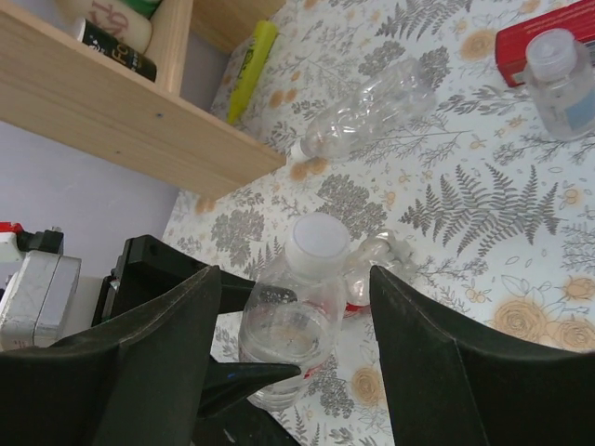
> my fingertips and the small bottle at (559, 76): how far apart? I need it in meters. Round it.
0.26
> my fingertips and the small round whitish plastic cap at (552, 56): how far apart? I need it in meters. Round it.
0.25
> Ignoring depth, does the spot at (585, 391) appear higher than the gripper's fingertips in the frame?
no
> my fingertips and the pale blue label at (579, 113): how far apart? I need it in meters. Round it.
0.29
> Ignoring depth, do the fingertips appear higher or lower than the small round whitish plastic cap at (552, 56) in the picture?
lower
